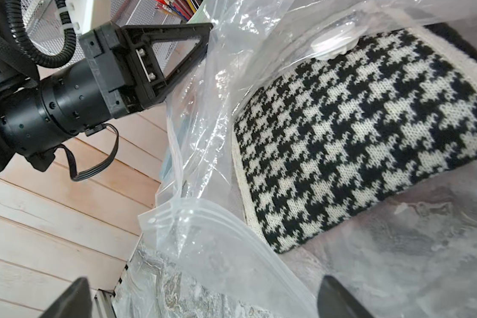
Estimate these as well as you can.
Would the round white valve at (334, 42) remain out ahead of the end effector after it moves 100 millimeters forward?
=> Yes
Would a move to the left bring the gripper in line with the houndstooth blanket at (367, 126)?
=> No
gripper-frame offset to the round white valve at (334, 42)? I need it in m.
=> 0.114 to the right, 0.039 up and 0.208 forward
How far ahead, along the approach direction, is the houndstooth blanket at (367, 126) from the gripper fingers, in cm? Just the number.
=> 13.8
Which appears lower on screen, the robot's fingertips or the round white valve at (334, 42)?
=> The robot's fingertips
